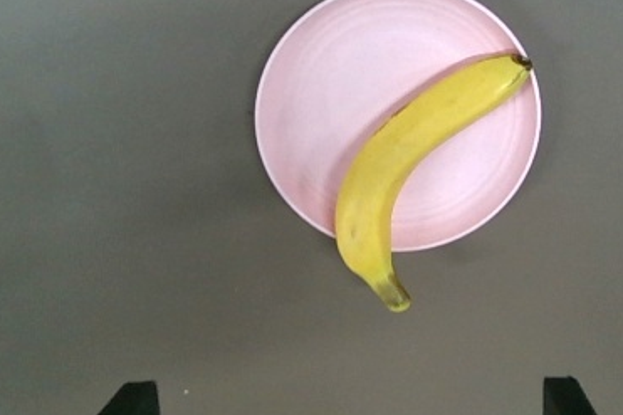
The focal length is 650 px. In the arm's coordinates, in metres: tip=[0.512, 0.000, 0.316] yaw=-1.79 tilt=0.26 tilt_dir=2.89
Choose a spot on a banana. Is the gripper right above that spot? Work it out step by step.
Banana: pixel (467, 93)
Spot straight below the gripper: (378, 75)
Gap right in the picture ≈ 0.059 m
Gap up in the picture ≈ -0.004 m
Picture right, in the arm's axes = (cos(yaw), sin(yaw)) = (cos(-1.79), sin(-1.79)) = (-0.217, -0.976)
Picture up, in the arm's axes = (-sin(yaw), cos(yaw)) = (0.976, -0.217)
Move = gap right × picture right + gap up × picture up = 0.059 × (-0.217, -0.976) + (-0.004) × (0.976, -0.217) = (-0.017, -0.057) m
Target = tip + move = (0.512, 0.000) + (-0.017, -0.057) = (0.495, -0.057) m
Length of the move = √((-0.017)² + (-0.057)²) = 0.059 m
Lined up (within 0.02 m)? 0.059 ≥ 0.02, so no
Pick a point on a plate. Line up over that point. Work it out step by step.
Plate: pixel (378, 41)
Spot straight below the gripper: (378, 75)
Gap right in the picture ≈ 0.001 m
Gap up in the picture ≈ 0.024 m
Picture right, in the arm's axes = (cos(yaw), sin(yaw)) = (cos(-1.79), sin(-1.79)) = (-0.217, -0.976)
Picture up, in the arm's axes = (-sin(yaw), cos(yaw)) = (0.976, -0.217)
Move = gap right × picture right + gap up × picture up = 0.001 × (-0.217, -0.976) + 0.024 × (0.976, -0.217) = (0.023, -0.006) m
Target = tip + move = (0.512, 0.000) + (0.023, -0.006) = (0.535, -0.006) m
Length of the move = √(0.023² + (-0.006)²) = 0.024 m
Lined up already (within 0.02 m)? 0.024 ≥ 0.02, so no
